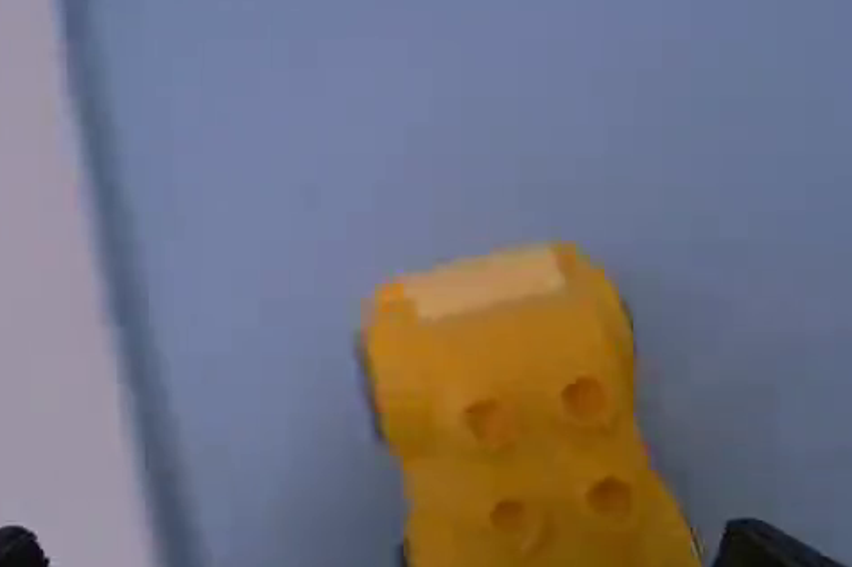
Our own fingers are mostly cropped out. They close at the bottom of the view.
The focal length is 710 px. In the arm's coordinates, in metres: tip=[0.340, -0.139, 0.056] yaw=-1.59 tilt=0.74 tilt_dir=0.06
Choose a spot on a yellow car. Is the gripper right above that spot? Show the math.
Yellow car: pixel (537, 479)
Spot straight below the gripper: (409, 540)
Offset right in the image ~ 0.026 m
Offset up in the image ~ 0.012 m
Image right, in the arm's axes = (cos(yaw), sin(yaw)) = (cos(-1.59), sin(-1.59)) = (-0.019, -1.000)
Image up, in the arm's axes = (-sin(yaw), cos(yaw)) = (1.000, -0.019)
Move = offset right * image right + offset up * image up = 0.026 * (-0.019, -1.000) + 0.012 * (1.000, -0.019) = (0.012, -0.026) m
Goal = tip + move = (0.340, -0.139) + (0.012, -0.026) = (0.352, -0.165) m
Length of the move = sqrt(0.012**2 + (-0.026)**2) = 0.029 m
Lined up (within 0.02 m)? 0.029 >= 0.02, so no
